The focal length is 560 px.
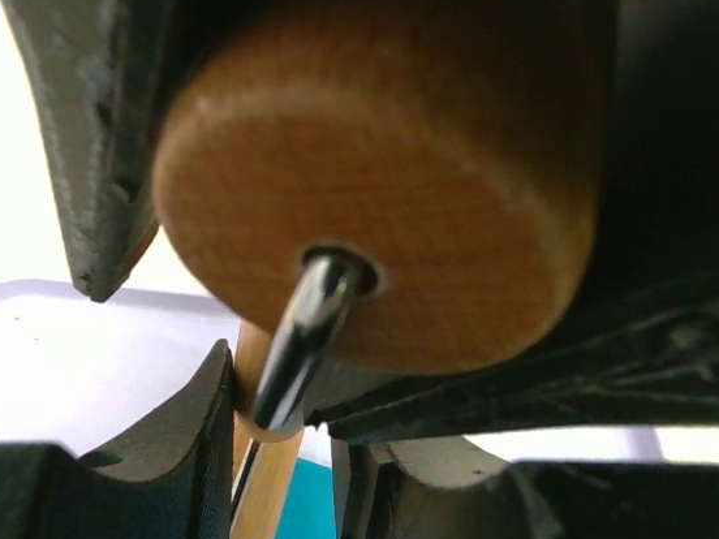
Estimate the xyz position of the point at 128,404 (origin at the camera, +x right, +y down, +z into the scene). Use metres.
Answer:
(-0.097, 0.057, 0.225)

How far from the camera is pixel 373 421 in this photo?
0.238 feet

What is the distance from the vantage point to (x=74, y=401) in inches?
8.73

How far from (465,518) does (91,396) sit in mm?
218

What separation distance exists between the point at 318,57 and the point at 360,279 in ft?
0.061

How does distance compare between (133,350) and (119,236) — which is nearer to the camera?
(119,236)

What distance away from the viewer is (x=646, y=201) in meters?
0.045

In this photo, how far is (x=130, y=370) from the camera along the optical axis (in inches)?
9.22

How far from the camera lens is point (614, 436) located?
25.5 centimetres

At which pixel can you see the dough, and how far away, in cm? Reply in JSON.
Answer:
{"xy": [318, 537], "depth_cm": 20.7}

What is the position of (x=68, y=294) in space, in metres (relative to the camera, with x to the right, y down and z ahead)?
(-0.137, 0.012, 0.250)

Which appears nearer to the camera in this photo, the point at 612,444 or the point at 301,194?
the point at 301,194

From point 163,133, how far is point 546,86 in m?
0.028

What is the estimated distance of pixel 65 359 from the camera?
0.232 m

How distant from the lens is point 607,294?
0.044 metres

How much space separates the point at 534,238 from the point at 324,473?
0.660 feet

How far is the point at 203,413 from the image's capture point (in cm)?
9.1

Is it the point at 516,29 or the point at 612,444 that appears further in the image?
the point at 612,444
